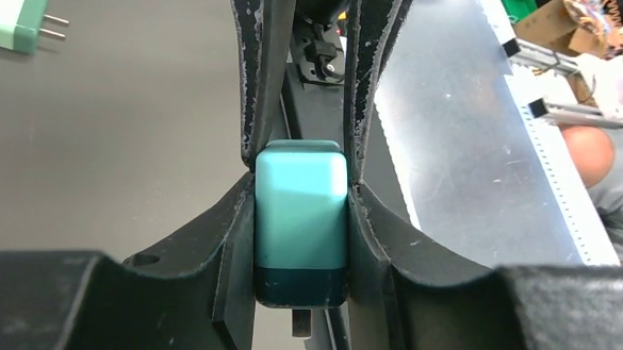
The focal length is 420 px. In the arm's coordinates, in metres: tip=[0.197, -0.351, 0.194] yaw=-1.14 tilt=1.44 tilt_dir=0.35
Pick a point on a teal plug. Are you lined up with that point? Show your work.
Teal plug: at (0, 13)
Spot straight below the gripper: (300, 181)
Offset right in the picture ≈ -0.143 m
Offset up in the picture ≈ 0.138 m
Picture right, in the arm's axes = (cos(yaw), sin(yaw)) = (cos(-1.14), sin(-1.14)) = (0.418, -0.909)
Picture up, in the arm's axes = (-sin(yaw), cos(yaw)) = (0.909, 0.418)
Move = offset right * picture right + offset up * picture up = -0.143 * (0.418, -0.909) + 0.138 * (0.909, 0.418) = (0.066, 0.188) m
Goal = tip + move = (0.197, -0.351) + (0.066, 0.188) = (0.263, -0.163) m
Length of the move = sqrt(0.066^2 + 0.188^2) = 0.199 m
Lined up (within 0.02 m)? 0.199 >= 0.02, so no
